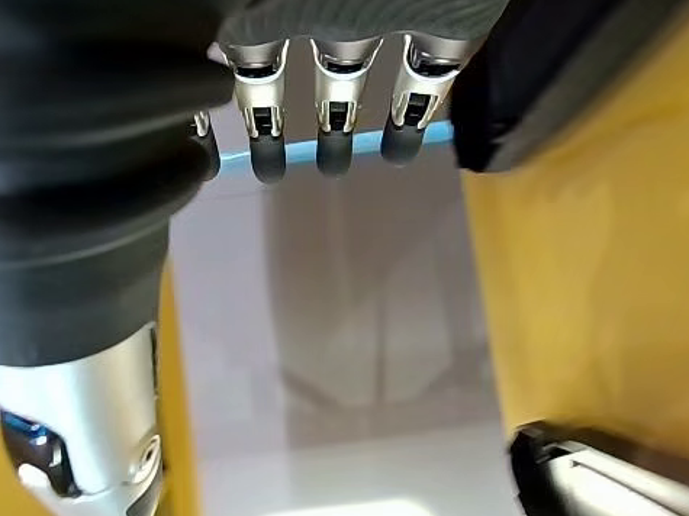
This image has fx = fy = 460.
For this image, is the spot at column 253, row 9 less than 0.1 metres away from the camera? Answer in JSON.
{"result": true}

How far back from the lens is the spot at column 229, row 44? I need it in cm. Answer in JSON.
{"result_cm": 10.4}

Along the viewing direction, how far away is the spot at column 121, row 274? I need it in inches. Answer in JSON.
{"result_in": 2.6}

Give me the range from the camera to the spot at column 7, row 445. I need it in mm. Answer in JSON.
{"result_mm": 82}

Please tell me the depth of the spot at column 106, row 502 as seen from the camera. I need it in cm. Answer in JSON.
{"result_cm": 9.1}

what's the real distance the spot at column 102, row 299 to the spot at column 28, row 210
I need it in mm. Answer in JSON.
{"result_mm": 19}

